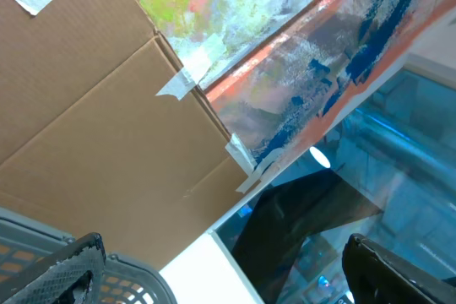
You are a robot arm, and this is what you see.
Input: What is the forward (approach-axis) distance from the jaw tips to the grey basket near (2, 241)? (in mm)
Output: 202
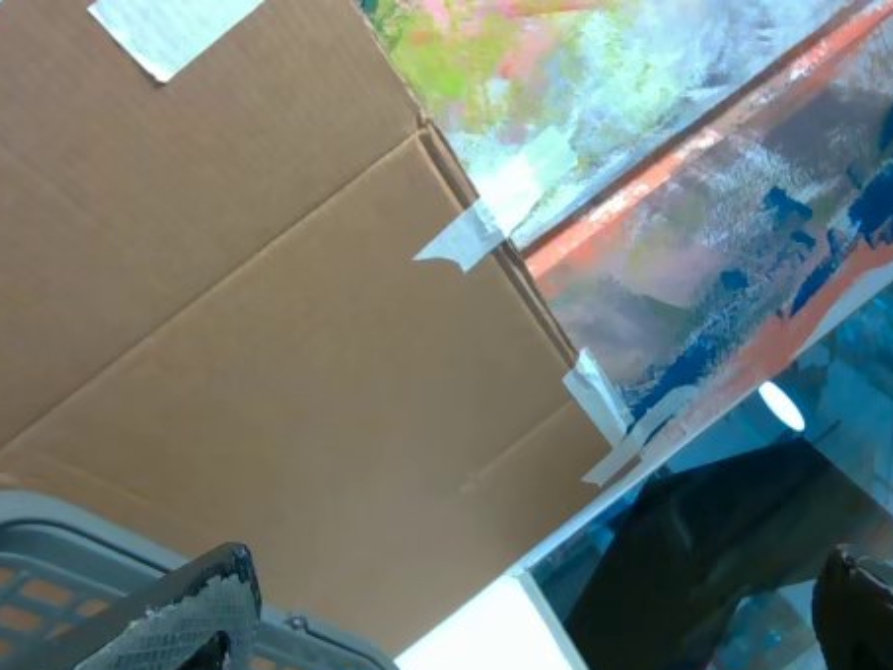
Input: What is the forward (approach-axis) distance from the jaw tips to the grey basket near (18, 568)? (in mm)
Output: 197
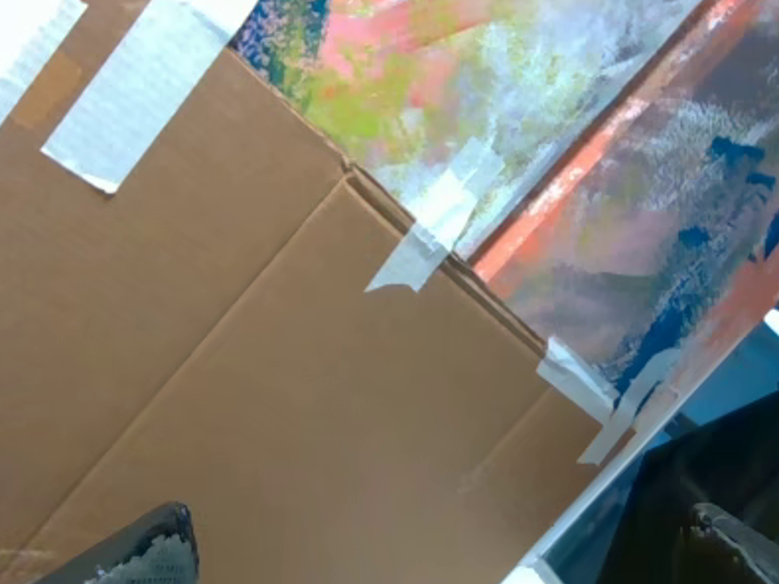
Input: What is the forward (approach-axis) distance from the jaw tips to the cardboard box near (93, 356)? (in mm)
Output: 330
